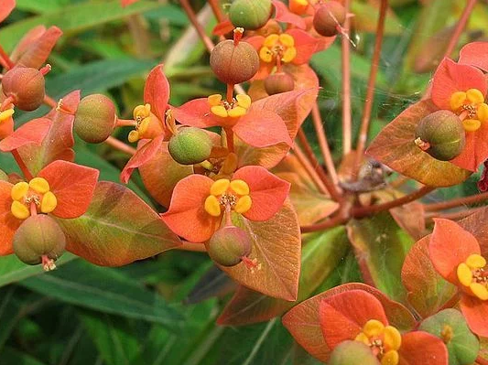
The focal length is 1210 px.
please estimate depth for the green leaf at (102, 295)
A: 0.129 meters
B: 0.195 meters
B
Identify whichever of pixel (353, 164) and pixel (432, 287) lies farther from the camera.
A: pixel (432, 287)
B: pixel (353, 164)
B
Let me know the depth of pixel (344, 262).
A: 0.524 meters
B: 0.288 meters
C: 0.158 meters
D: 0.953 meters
C
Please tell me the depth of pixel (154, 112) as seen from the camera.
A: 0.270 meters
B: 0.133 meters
B
